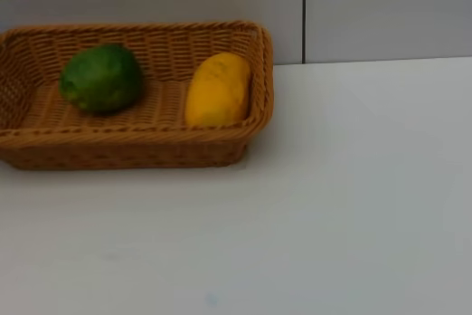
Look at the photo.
**Question:** the green fruit, width
Give it in cm.
**Answer:** ~8.3 centimeters

**Question:** How far is the green fruit seen at (101, 79) away from the tan basket seen at (45, 133) (cm)?
**Answer:** ~9.3 centimeters

**Question:** Depth to the green fruit, please. Give it in cm.
**Answer:** ~54.5 centimeters

